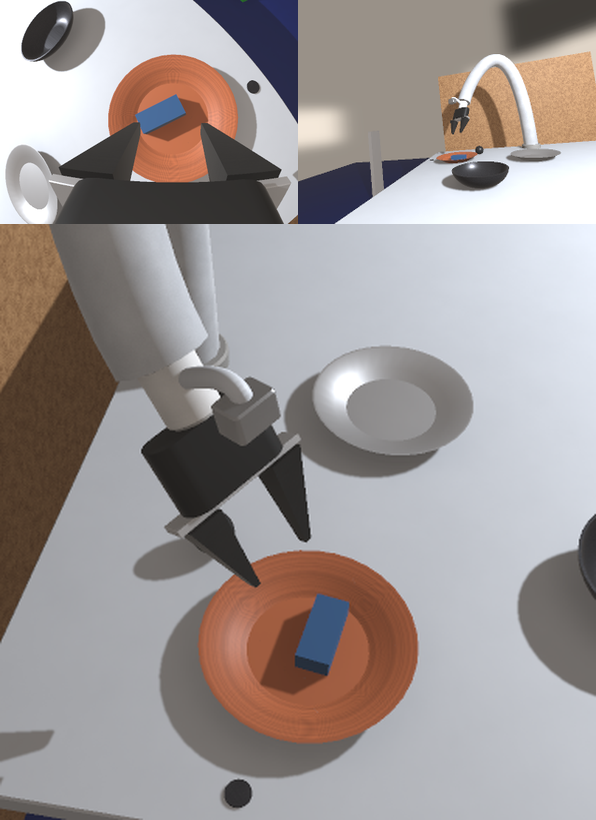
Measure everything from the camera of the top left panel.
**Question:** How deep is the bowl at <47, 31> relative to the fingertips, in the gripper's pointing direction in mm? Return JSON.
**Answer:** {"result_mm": 248}

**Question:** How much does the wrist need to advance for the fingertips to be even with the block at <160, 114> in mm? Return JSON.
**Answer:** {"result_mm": 97}

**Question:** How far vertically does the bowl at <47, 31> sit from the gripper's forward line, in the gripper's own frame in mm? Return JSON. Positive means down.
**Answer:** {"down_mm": -121}

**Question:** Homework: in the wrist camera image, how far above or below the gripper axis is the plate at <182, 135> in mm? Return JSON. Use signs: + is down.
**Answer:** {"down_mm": 63}

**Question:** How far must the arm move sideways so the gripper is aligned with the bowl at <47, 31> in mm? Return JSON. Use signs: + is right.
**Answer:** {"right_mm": -298}

